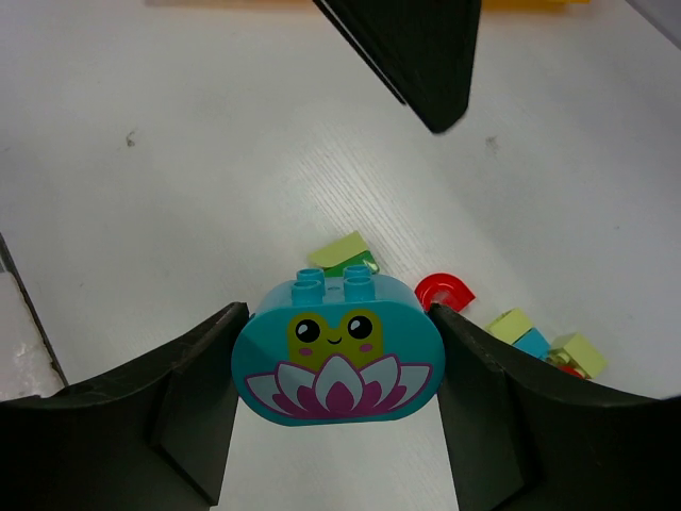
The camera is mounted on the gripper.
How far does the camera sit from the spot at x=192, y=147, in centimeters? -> 40.5 centimeters.
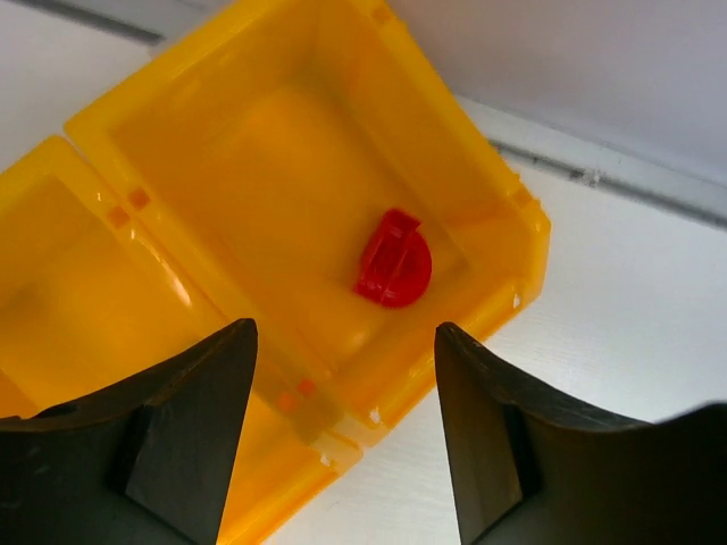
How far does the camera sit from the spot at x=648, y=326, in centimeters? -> 27.1 centimeters.
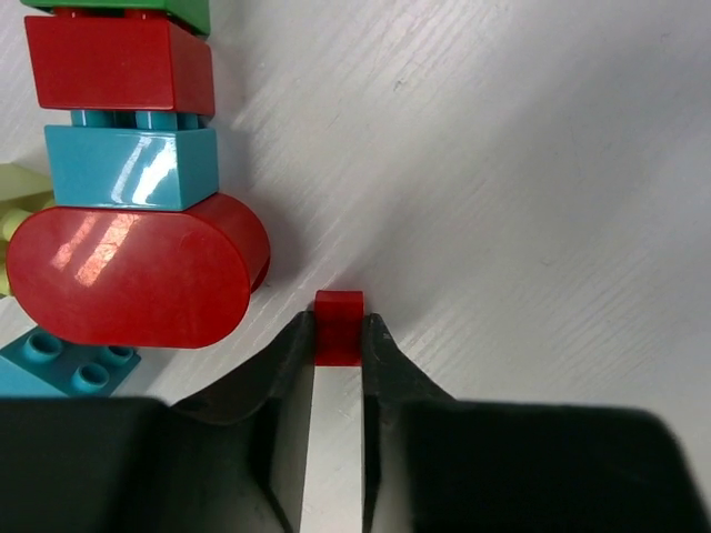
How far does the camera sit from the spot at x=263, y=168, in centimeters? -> 13.2 centimeters.
